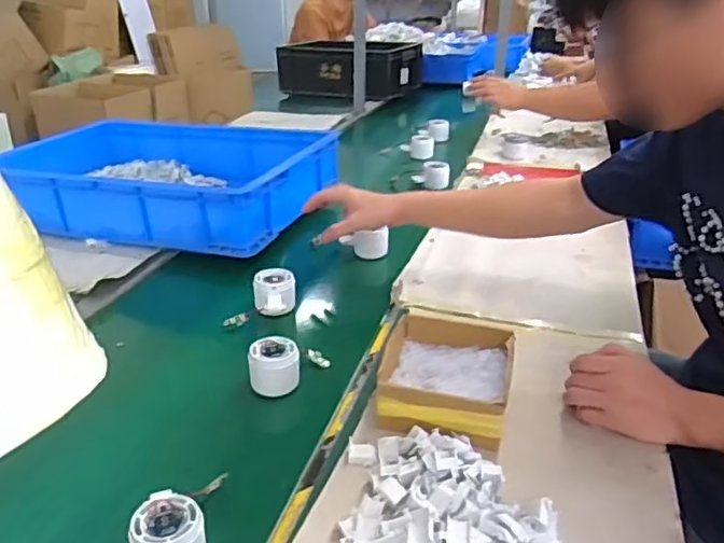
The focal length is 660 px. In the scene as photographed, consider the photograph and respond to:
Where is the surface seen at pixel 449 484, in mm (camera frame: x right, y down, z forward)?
(80, 193, 594)

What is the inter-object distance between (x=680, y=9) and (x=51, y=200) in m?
1.005

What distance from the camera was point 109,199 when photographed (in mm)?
1122

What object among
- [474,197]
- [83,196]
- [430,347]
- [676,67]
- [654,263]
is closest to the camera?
[676,67]

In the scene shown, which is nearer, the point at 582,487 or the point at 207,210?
the point at 582,487

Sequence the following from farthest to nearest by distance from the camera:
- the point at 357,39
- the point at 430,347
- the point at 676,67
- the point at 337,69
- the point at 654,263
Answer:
the point at 337,69 → the point at 357,39 → the point at 654,263 → the point at 430,347 → the point at 676,67

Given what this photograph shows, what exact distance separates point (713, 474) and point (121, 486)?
0.621m

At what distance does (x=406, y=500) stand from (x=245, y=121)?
1.790 metres

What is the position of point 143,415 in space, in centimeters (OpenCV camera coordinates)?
(-24.3, 16.0, 73.0)

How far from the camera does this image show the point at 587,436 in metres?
0.708

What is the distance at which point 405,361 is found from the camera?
0.801 meters

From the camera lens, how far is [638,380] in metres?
0.700

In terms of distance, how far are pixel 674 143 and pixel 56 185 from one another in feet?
3.222

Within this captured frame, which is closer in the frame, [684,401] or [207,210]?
[684,401]

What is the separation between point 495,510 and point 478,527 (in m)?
0.026

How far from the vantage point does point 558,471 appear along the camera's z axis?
0.671 metres

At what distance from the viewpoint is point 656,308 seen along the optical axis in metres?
1.302

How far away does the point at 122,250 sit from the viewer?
114.3cm

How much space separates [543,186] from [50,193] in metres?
0.828

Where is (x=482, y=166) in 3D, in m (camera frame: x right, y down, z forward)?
(0.300, -0.263, 1.640)

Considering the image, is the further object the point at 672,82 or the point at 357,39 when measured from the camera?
the point at 357,39

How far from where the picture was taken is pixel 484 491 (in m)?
0.594

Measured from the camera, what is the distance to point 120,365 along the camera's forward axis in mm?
800
